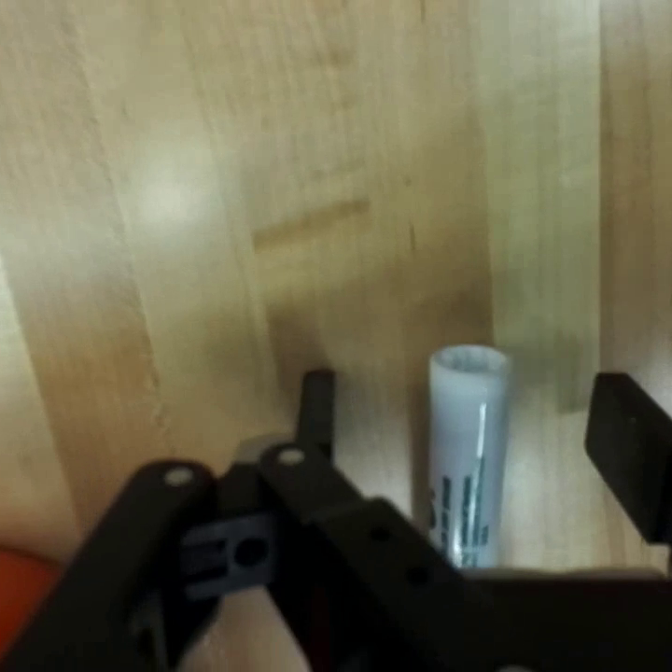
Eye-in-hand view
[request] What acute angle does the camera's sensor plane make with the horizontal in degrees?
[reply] Approximately 19°
